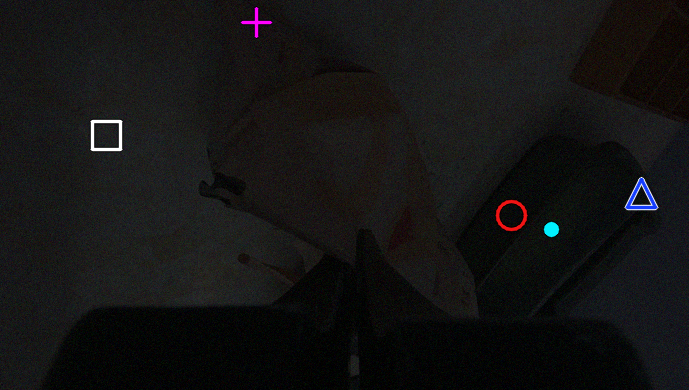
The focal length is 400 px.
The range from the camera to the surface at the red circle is 16.5 inches.
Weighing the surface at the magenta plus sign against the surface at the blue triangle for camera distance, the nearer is the surface at the magenta plus sign.
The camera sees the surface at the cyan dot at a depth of 15.6 inches.
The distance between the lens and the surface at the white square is 8.5 inches.
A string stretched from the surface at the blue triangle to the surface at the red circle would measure 4.9 inches.
